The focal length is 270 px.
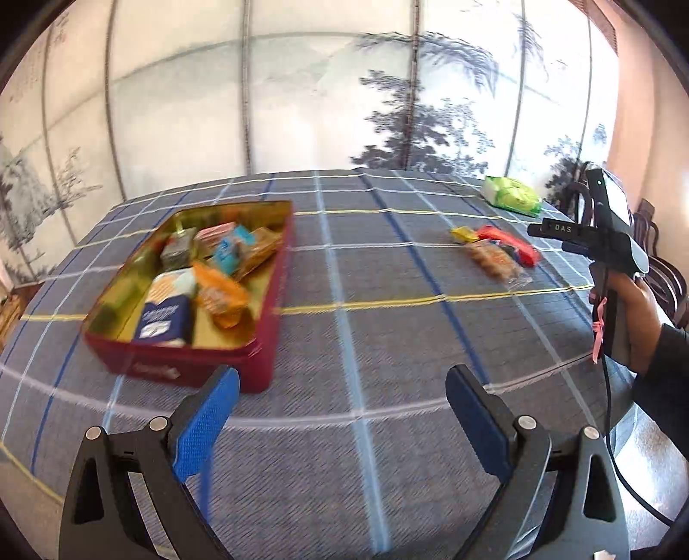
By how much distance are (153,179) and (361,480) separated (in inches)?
38.36

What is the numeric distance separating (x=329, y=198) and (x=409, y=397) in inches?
15.18

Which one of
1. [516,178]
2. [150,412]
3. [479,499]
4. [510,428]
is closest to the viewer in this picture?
[510,428]

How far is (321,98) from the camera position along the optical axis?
617mm

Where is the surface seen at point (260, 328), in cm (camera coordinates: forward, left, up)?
(16.1, 5.2, -2.3)

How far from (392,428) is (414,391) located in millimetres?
35

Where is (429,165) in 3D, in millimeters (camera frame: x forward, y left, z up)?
(801, -297, 435)

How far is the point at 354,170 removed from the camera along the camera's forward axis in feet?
2.087

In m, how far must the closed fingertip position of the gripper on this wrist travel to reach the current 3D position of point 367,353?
0.083

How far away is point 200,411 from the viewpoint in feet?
0.231

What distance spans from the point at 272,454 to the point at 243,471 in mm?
23

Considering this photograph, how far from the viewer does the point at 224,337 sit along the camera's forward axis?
21.7cm

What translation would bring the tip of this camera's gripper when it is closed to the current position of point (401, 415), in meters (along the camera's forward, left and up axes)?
(0.038, -0.042, -0.051)

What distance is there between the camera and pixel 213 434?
0.075 meters

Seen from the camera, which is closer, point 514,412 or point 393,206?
point 514,412

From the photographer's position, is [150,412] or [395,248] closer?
[150,412]

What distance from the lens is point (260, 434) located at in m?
0.154

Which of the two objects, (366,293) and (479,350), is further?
(366,293)

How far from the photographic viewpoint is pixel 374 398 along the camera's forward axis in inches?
7.07

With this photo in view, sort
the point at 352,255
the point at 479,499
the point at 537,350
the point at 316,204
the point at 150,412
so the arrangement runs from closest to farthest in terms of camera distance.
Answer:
the point at 479,499 → the point at 150,412 → the point at 537,350 → the point at 352,255 → the point at 316,204

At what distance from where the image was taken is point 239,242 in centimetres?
25.3

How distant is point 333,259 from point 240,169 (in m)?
0.621

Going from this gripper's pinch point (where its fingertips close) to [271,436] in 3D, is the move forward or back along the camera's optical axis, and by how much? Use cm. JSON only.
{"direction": "forward", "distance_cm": 2.3}

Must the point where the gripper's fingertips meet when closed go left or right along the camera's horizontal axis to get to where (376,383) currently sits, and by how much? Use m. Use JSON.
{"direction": "right", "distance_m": 0.025}

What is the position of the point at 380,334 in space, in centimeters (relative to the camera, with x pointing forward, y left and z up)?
(22.6, -3.2, -3.7)

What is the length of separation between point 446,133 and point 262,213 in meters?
0.746

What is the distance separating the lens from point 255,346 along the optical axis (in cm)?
15.5
